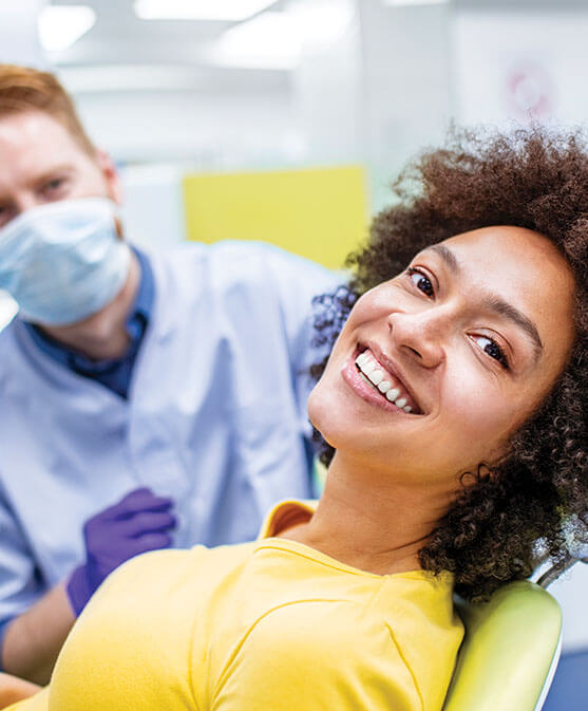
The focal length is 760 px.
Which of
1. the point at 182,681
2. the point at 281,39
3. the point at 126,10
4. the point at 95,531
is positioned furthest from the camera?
the point at 281,39

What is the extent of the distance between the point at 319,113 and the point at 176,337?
1.97 meters

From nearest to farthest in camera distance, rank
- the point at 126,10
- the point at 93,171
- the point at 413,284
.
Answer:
the point at 413,284, the point at 93,171, the point at 126,10

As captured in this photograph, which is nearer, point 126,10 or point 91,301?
point 91,301

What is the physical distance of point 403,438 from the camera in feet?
2.76

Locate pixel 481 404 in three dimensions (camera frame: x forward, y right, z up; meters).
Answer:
(0.84, 0.21, -0.05)

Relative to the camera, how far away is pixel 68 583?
1267mm

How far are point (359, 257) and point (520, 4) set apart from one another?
258 centimetres

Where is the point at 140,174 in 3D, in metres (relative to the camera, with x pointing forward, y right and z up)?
(2.27, -0.45, 0.54)

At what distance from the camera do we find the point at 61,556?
54.9 inches

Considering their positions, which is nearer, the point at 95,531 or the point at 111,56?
the point at 95,531

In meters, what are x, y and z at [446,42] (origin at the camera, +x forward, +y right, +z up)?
(3.14, 0.62, 1.28)

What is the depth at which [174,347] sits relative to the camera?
59.3 inches

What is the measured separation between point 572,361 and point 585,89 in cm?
299

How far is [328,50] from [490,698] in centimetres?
285

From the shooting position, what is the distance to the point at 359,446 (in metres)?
0.86

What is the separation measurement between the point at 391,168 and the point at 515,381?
222cm

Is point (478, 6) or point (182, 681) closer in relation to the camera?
point (182, 681)

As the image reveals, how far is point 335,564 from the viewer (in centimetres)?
89

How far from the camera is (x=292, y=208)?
2287mm

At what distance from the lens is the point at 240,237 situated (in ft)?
7.44

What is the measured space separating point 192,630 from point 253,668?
0.11 metres

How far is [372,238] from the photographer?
49.6 inches
